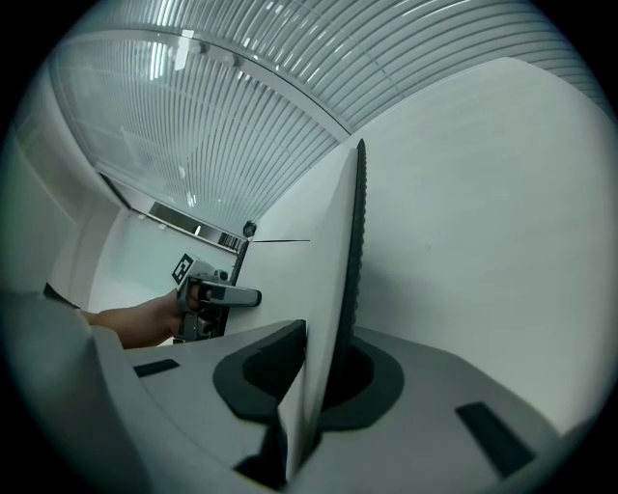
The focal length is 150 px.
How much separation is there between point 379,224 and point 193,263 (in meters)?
0.303

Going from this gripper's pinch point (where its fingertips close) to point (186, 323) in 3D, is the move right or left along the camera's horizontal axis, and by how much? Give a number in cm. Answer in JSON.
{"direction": "left", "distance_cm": 21.0}

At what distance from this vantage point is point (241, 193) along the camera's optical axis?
0.599 meters

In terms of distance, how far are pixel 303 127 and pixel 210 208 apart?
28.11 inches

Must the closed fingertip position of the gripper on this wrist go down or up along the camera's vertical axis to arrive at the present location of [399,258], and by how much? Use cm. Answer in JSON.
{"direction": "up", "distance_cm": 4.2}

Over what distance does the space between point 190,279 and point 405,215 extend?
322 millimetres

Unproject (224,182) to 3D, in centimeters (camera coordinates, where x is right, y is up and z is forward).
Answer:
(-37.4, 28.1, 55.5)

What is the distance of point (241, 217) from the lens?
77.6cm

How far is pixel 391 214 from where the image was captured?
0.508 ft

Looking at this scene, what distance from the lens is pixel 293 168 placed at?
446mm

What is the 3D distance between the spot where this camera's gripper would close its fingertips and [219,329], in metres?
0.222

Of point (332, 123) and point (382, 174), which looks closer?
point (382, 174)

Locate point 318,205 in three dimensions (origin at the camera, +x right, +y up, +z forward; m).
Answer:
(0.017, 0.087, 0.295)

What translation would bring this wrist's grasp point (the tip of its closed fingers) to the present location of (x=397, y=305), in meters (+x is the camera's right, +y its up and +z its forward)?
(0.086, 0.000, 0.010)

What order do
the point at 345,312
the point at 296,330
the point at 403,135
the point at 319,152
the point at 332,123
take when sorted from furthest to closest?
the point at 319,152, the point at 332,123, the point at 403,135, the point at 296,330, the point at 345,312

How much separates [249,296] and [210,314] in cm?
10.3

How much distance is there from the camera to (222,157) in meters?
0.441

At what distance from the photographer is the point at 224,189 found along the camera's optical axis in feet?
1.937

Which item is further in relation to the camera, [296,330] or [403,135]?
[403,135]

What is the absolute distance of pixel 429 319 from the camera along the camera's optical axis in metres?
0.090

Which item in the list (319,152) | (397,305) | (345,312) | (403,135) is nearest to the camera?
(345,312)

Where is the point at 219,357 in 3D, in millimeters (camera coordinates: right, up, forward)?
(-39, -47, 47)

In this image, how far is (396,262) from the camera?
0.132 metres

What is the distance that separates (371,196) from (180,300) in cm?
34.5

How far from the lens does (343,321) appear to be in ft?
0.198

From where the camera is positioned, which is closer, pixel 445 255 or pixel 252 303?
pixel 445 255

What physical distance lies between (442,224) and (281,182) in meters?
0.516
